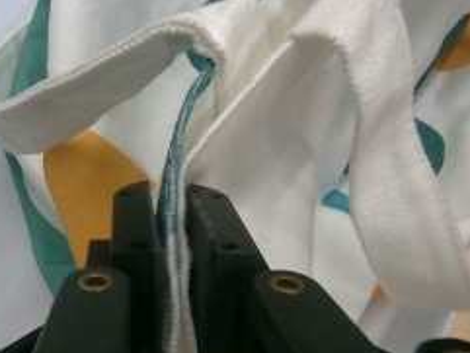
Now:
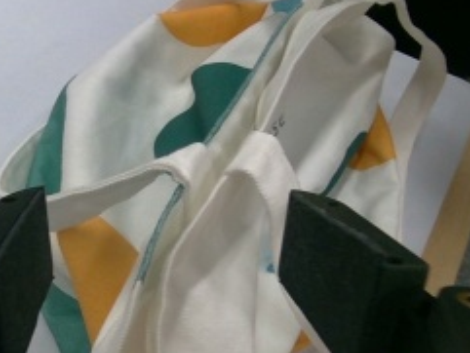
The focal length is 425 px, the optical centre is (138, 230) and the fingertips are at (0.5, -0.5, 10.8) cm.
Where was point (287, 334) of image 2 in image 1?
[359, 285]
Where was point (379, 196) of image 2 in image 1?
out of view
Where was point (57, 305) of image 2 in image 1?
[53, 251]
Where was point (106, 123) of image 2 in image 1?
[110, 1]
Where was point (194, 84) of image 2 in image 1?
out of view
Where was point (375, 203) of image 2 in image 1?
[466, 116]
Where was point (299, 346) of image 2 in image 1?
[374, 298]
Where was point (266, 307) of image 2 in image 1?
[325, 246]
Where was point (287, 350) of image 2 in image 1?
[364, 300]
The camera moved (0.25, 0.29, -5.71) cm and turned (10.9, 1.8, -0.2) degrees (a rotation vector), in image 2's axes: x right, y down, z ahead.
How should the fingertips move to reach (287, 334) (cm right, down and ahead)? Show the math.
In image 1: (359, 285)
Lens distortion: small
Without the rotation = (359, 285) rotated by (-10.9, -1.8, 0.2) degrees = (351, 370)
Disparity in x = 351 - 287 = 64 px
Pixels from centre = 351 - 138 = 213 px
Depth = (focal length · move right - pixels from centre · move ahead) / disparity = (425 · 0.25 - 213 · (-5.71)) / 64 = (106.25 - (-1216.23)) / 64 = 1322.48 / 64 = 20.7 cm
Right of the camera = (x - centre x) · depth / focal length = (287 - 138) · 20.7 / 425 = 7.3 cm
Down from the camera = (y - centre y) · depth / focal length = (334 - 230) · 20.7 / 425 = 5.1 cm
From the fingertips = (right, down, depth) - fingertips = (7.3, 5.1, 20.7) - (0.5, -0.5, 10.8) = (6.8, 5.6, 9.9) cm
Would the fingertips close on that exact spot? no
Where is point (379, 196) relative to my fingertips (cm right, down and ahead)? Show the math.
In image 1: out of view, so can't triangulate
Depth ≈ 28.9 cm
Right of the camera = (x - centre x) · depth / focal length = (379 - 138) · 28.9 / 425 = 16.4 cm
Down from the camera = (y - centre y) · depth / focal length = (196 - 230) · 28.9 / 425 = -2.3 cm
From the fingertips = (right, down, depth) - fingertips = (16.4, -2.3, 28.9) - (0.5, -0.5, 10.8) = (15.9, -1.8, 18.1) cm
Would the fingertips close on that exact spot? no
